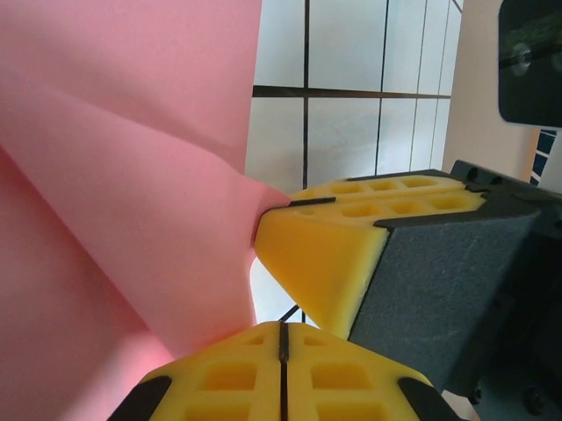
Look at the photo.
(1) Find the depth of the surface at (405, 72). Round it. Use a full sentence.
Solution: The camera sees the surface at (405, 72) at a depth of 26 centimetres.
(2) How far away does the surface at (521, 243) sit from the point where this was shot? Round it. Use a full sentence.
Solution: The surface at (521, 243) lies at roughly 9 centimetres from the camera.
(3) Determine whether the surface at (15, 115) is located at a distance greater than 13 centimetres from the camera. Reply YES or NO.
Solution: NO.
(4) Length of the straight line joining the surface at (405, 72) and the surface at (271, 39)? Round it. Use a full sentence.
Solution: The vector from the surface at (405, 72) to the surface at (271, 39) has a length of 18 centimetres.
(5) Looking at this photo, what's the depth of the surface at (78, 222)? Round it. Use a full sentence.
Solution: The surface at (78, 222) lies at roughly 7 centimetres from the camera.
